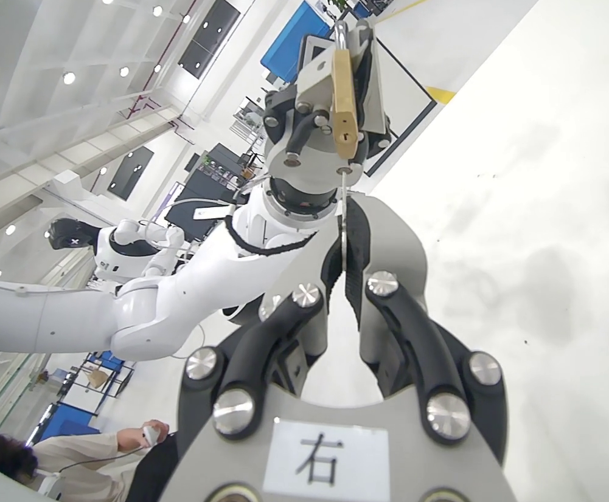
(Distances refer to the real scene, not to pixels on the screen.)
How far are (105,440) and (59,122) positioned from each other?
527.1cm

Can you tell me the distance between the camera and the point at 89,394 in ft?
15.895

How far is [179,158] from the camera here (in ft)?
19.452

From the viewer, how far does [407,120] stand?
6.575 feet

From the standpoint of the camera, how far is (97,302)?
41.2 cm

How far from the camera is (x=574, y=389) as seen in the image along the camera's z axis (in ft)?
0.577

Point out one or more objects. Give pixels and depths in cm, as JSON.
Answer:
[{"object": "padlock", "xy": [344, 103], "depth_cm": 11.8}, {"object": "thin silver key", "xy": [344, 231], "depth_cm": 11.5}]

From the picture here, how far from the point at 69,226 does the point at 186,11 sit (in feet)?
19.407

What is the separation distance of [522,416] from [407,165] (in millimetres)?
398

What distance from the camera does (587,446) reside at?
0.517 ft

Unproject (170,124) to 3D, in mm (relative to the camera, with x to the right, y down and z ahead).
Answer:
(-2700, -2580, 5859)

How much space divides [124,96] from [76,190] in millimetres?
2267

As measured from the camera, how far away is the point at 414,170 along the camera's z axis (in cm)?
46.3

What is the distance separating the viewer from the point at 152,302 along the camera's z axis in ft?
1.388

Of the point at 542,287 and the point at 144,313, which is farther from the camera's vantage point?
the point at 144,313

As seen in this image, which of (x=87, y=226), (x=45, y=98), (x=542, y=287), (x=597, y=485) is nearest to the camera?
(x=597, y=485)

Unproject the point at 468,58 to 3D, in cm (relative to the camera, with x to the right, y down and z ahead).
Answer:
(119.3, -138.6, 182.4)

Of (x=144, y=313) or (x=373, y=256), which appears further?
(x=144, y=313)
